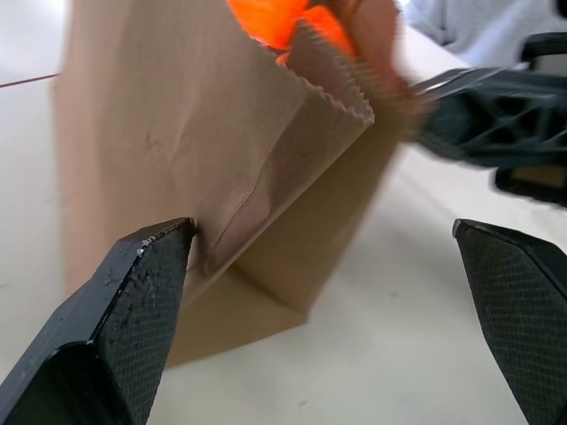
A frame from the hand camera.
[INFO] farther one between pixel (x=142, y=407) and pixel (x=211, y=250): Pixel (x=211, y=250)
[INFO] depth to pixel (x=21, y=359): 55mm
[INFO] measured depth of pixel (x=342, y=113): 69mm
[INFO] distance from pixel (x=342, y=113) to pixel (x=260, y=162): 22mm
